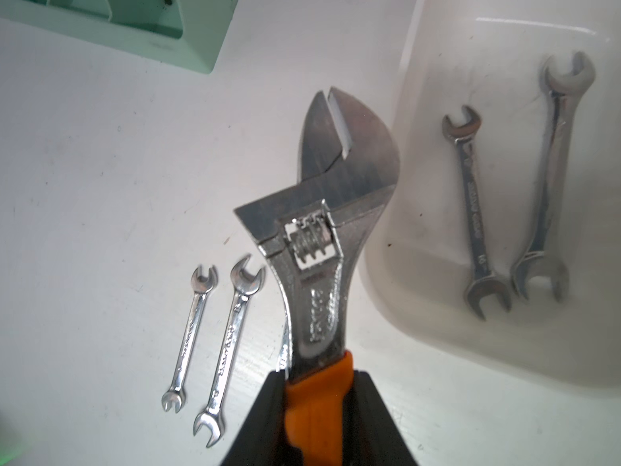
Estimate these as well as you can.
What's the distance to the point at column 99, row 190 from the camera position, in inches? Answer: 10.9 in, roughly.
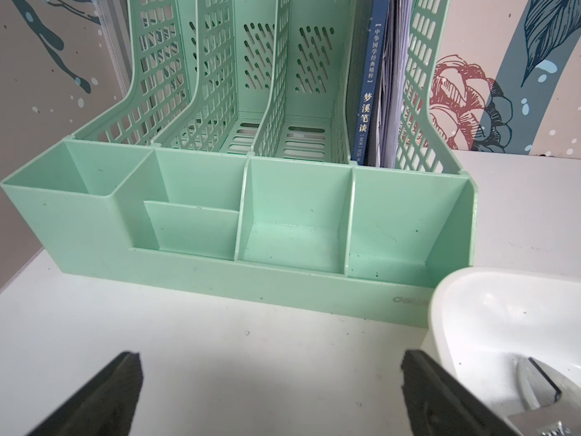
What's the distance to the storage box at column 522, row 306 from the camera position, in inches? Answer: 7.6 in, roughly.
